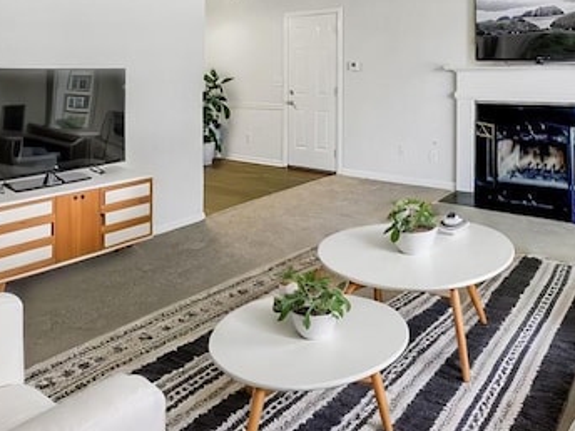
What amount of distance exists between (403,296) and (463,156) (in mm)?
2921

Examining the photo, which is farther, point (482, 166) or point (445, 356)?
point (482, 166)

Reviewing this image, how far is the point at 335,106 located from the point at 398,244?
4.26 m

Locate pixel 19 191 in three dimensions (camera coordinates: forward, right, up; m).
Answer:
(3.67, -1.57, 0.16)

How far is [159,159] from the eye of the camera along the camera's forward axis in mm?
4626

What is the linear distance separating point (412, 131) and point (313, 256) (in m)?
2.67

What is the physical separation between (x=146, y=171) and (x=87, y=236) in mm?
836

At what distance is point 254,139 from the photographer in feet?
25.7

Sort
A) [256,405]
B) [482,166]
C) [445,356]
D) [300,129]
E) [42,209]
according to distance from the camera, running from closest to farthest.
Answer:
1. [256,405]
2. [445,356]
3. [42,209]
4. [482,166]
5. [300,129]

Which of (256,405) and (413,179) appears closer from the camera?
(256,405)

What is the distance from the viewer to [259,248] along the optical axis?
4.29 m

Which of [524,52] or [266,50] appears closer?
[524,52]

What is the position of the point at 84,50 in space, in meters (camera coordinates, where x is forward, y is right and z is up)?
(4.00, -1.35, 1.11)

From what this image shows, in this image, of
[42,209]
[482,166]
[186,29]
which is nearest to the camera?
[42,209]

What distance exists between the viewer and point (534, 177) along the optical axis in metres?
5.31

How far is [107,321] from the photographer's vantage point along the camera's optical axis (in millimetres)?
3162

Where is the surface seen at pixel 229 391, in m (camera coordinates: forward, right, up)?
(2.42, -0.21, -0.67)

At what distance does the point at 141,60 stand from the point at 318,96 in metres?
3.00

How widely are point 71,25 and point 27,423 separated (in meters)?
3.17

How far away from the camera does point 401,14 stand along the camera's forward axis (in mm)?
5997

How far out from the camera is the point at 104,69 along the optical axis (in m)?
4.00

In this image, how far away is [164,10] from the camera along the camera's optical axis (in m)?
4.42

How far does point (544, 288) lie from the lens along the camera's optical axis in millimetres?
3357
